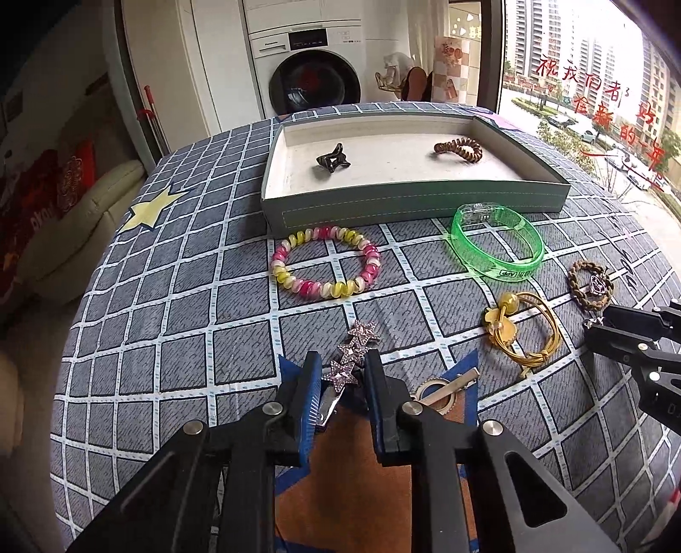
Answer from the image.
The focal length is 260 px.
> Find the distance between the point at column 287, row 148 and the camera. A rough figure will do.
Maybe 31 centimeters.
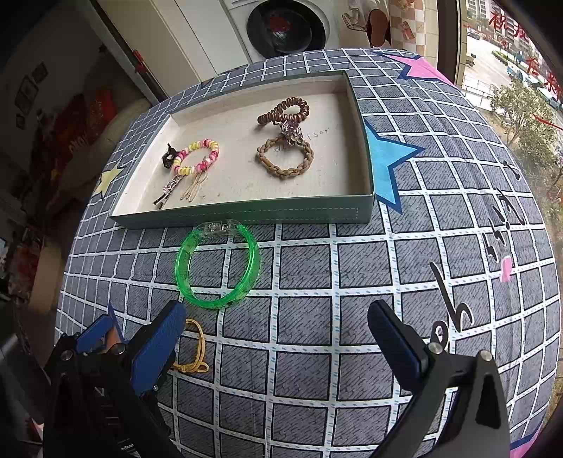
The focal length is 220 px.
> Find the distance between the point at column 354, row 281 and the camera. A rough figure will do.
Maybe 14 centimeters.
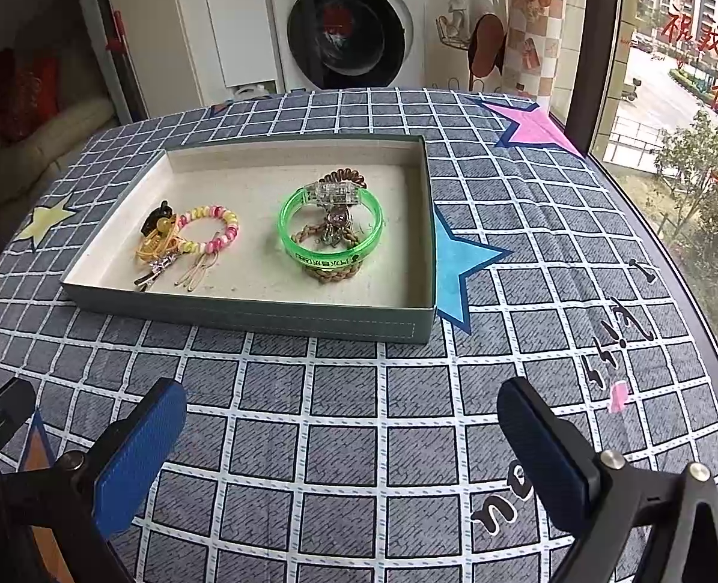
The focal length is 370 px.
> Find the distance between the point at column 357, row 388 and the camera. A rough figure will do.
Maybe 21 centimeters.
